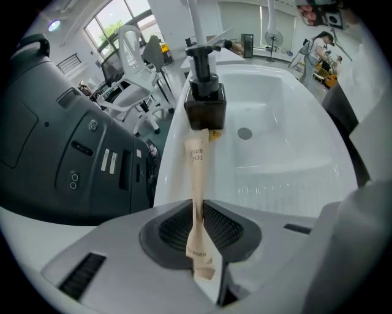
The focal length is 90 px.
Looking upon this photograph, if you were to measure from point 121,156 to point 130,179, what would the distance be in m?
0.120

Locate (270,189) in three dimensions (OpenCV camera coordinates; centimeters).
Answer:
(23.8, 10.9, 24.6)

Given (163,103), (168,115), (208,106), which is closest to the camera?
(208,106)

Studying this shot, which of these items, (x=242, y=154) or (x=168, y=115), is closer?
(x=242, y=154)

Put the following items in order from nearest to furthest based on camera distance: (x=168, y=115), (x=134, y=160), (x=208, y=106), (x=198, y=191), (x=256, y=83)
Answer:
(x=198, y=191) < (x=208, y=106) < (x=256, y=83) < (x=134, y=160) < (x=168, y=115)

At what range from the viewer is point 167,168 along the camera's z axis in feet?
0.461

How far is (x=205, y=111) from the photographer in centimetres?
14.1

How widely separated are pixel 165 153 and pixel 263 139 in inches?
14.04

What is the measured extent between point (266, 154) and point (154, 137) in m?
0.914

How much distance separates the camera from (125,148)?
41.4 cm

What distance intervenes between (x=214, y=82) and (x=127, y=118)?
1.772 m

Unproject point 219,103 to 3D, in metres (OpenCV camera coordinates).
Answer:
(0.033, -0.080, 0.128)

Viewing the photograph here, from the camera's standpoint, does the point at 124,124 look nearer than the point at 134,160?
No

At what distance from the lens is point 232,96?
14.20 inches

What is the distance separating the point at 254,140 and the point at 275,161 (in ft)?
0.360

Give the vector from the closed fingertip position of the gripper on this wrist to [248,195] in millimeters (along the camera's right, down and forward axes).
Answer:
(151, 70, 145)

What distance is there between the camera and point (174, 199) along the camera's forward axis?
4.87 inches

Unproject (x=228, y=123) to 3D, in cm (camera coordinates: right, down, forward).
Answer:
(12.9, -13.5, 36.6)

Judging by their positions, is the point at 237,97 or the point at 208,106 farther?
the point at 237,97

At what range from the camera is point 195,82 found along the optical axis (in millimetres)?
112

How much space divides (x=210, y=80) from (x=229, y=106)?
329 mm

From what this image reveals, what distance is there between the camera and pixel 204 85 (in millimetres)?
113

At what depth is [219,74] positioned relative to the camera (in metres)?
0.300

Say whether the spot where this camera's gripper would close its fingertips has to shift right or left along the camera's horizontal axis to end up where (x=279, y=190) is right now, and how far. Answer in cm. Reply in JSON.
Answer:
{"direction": "right", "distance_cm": 26.5}

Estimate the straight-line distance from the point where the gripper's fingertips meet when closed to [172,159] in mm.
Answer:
77

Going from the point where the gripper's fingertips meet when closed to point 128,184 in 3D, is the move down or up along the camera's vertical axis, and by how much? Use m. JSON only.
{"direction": "down", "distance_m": 0.086}

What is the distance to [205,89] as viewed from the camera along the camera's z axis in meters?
0.118
